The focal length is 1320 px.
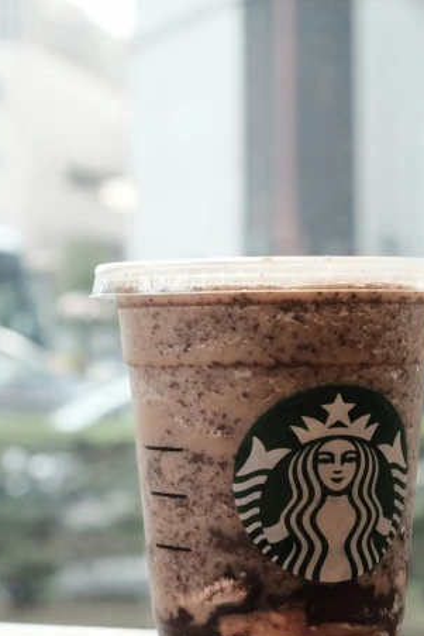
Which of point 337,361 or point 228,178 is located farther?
point 228,178

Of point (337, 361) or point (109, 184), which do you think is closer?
point (337, 361)

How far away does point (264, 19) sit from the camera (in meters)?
3.53

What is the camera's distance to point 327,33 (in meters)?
3.46

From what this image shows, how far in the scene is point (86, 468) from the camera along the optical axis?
3.67 meters

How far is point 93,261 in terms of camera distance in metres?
3.71

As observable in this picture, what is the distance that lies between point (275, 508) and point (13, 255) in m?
3.14

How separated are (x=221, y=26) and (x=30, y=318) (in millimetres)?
962

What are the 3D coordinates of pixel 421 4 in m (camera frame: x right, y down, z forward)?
(0.54, -0.81, 3.45)

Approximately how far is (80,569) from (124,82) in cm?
136

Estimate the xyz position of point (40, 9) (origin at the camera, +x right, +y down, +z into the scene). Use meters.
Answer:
(-0.49, -0.88, 3.78)

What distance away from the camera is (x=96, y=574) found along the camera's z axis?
364cm

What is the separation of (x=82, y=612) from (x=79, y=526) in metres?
0.24

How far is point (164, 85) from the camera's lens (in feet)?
12.0

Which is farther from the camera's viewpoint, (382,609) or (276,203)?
(276,203)

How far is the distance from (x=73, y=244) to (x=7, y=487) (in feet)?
2.31

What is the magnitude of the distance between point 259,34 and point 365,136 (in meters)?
0.40

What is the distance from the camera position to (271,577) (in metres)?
0.66

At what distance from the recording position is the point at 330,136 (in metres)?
3.44

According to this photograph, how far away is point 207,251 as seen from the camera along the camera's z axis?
11.8 feet

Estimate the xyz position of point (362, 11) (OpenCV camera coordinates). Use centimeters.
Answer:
(39, -79, 346)
